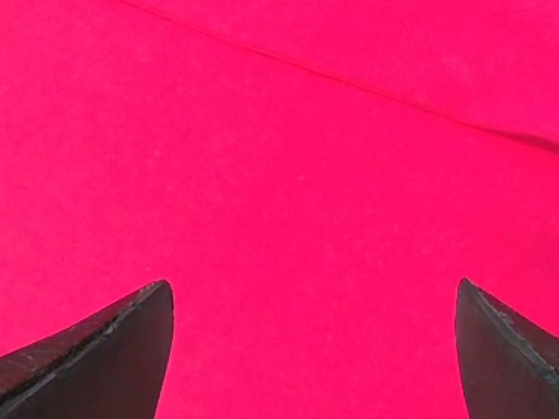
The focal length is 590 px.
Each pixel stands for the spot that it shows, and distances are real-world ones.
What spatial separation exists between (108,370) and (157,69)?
25.3cm

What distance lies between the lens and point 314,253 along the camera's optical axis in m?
0.304

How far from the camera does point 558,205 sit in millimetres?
273

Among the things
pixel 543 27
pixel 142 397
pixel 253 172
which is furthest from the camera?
pixel 253 172

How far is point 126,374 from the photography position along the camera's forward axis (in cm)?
11.8

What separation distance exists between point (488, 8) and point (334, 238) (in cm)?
13.8

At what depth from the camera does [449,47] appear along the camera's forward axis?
0.951ft

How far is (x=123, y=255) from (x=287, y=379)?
11.4cm

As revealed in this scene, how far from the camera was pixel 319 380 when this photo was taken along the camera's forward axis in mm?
298

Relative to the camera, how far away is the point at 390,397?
28.8 centimetres

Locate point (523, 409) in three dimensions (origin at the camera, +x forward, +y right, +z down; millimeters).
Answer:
(91, 39, 32)

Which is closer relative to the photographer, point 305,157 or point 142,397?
point 142,397

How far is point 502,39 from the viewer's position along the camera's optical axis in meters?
0.282

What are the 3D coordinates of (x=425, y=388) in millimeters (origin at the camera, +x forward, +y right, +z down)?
(284, 72, 88)

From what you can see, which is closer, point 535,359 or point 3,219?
point 535,359

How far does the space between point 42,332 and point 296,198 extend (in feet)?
0.542

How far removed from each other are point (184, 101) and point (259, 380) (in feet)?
0.512

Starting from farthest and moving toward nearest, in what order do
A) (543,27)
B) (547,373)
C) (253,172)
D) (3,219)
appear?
(3,219) → (253,172) → (543,27) → (547,373)

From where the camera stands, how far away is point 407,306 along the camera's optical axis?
28.9 centimetres

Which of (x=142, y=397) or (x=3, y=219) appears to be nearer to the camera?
(x=142, y=397)

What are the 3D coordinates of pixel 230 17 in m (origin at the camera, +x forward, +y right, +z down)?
(0.324, -0.026, -0.104)

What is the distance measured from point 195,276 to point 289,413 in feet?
0.288

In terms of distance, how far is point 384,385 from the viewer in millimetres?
289
